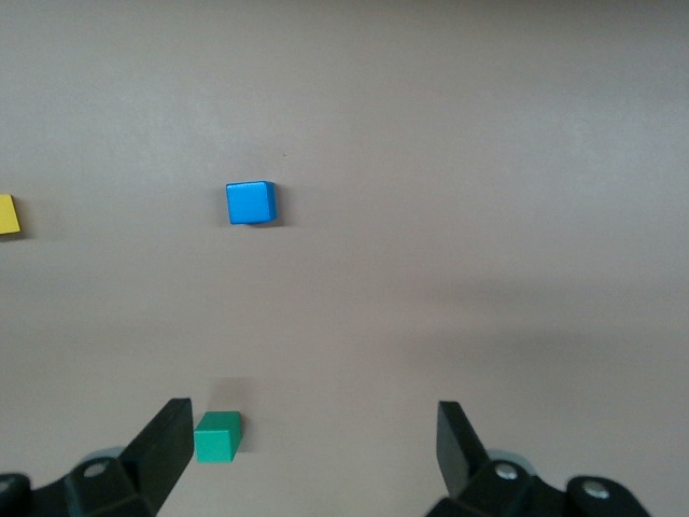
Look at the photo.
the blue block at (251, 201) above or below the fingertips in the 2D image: above
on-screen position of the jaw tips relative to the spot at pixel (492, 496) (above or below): above
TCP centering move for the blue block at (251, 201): left 10.2 cm, up 9.0 cm
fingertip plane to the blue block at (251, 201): 35.7 cm
